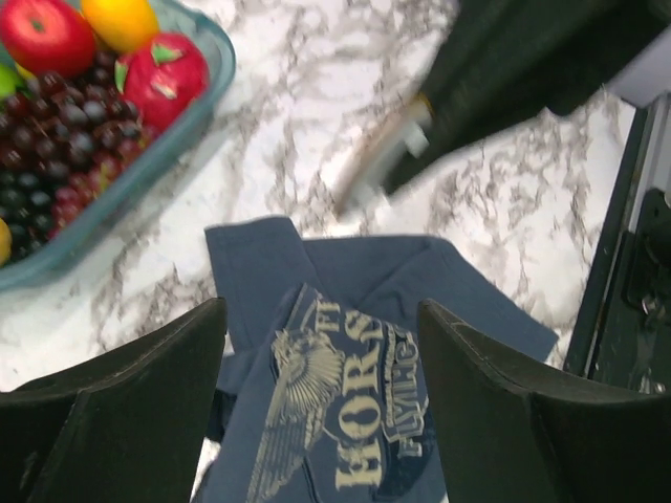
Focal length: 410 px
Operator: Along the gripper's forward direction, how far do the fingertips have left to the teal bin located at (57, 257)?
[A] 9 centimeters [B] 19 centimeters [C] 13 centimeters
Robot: [C] 13 centimeters
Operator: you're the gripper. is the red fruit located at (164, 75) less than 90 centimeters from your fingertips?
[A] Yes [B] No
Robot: [A] Yes
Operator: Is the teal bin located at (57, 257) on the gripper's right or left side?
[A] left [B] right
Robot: [A] left
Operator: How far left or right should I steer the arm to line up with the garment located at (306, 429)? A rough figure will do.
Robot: 2 centimeters left
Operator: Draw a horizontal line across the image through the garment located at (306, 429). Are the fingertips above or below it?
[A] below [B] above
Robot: [B] above
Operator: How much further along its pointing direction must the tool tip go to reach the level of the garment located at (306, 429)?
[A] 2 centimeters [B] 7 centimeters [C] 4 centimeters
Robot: [A] 2 centimeters
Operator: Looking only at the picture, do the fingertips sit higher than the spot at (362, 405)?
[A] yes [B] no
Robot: [A] yes
